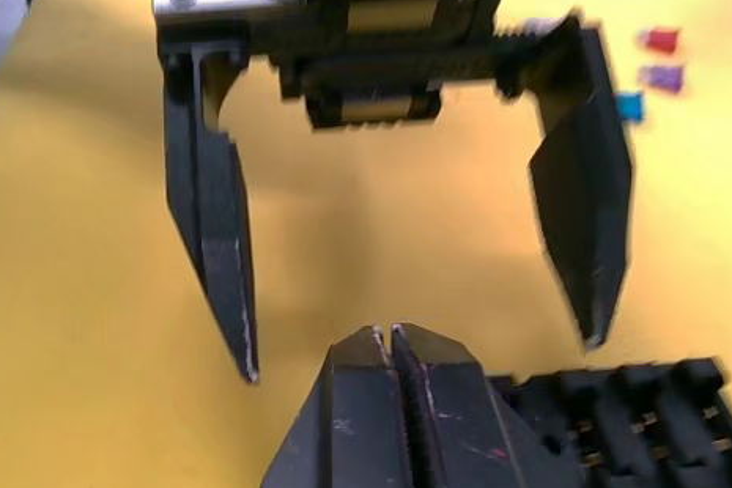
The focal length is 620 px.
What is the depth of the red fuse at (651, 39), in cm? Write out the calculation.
Actual size ≈ 1.8 cm
Opposite edges: (637, 38), (677, 41)
Size in pixels = sqrt((677 - 637)^2 + (41 - 38)^2) = 40 px
Depth = focal length * actual size / size in pixels = 620 * 1.8 / 40 = 27.9 cm
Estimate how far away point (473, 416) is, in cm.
6.8
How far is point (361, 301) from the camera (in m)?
0.179
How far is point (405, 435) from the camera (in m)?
0.067
